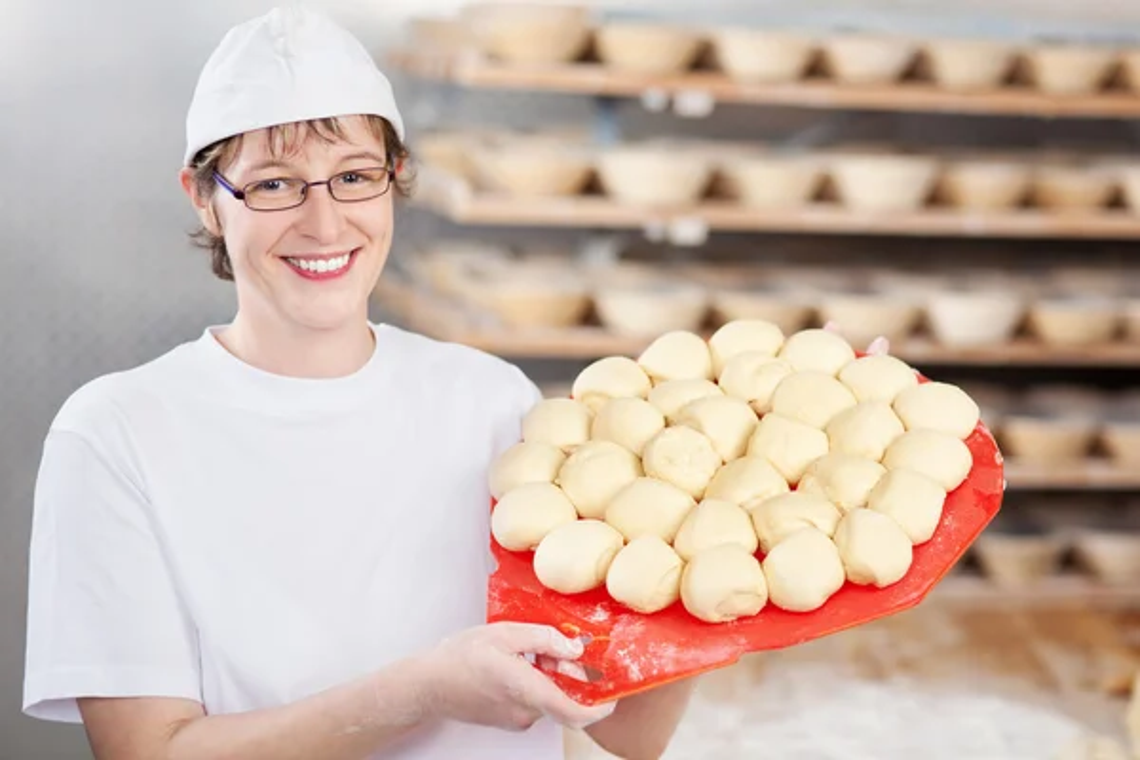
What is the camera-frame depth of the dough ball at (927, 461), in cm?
172.6
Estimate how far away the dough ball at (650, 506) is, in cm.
170.8
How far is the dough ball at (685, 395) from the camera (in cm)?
180.9
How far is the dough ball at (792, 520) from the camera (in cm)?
168.0
